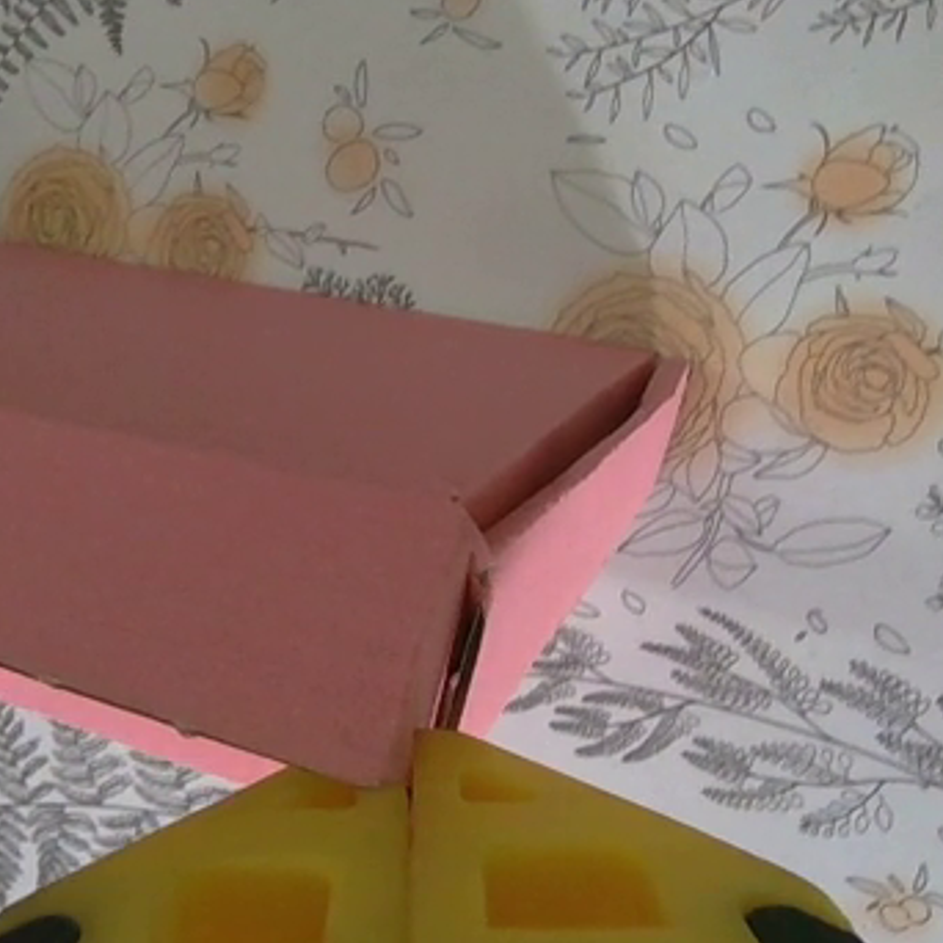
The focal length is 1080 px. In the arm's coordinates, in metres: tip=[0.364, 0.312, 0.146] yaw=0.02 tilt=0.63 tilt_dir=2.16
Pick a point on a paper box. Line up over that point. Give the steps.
Paper box: at (238, 530)
Spot straight below the gripper: (645, 609)
Error right in the picture ≈ -0.018 m
Error up in the picture ≈ 0.022 m
Picture right, in the arm's axes = (cos(yaw), sin(yaw)) = (cos(0.02), sin(0.02)) = (1.000, 0.020)
Picture up, in the arm's axes = (-sin(yaw), cos(yaw)) = (-0.020, 1.000)
Move = error right × picture right + error up × picture up = -0.018 × (1.000, 0.020) + 0.022 × (-0.020, 1.000) = (-0.018, 0.022) m
Target = tip + move = (0.364, 0.312) + (-0.018, 0.022) = (0.346, 0.334) m
Length of the move = √((-0.018)² + 0.022²) = 0.028 m
Already lined up (within 0.02 m)? 0.028 ≥ 0.02, so no
